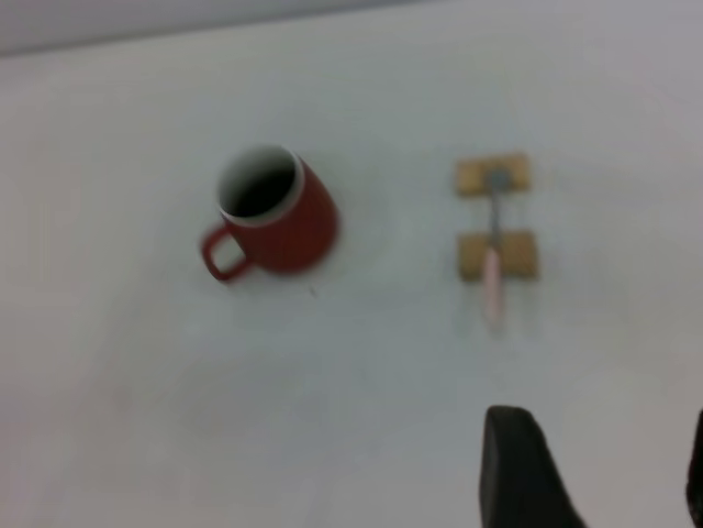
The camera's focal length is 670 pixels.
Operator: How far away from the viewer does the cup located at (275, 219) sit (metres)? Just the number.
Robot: 0.518
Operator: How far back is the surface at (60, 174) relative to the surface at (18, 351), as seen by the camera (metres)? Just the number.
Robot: 0.094
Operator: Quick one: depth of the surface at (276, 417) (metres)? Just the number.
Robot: 0.530
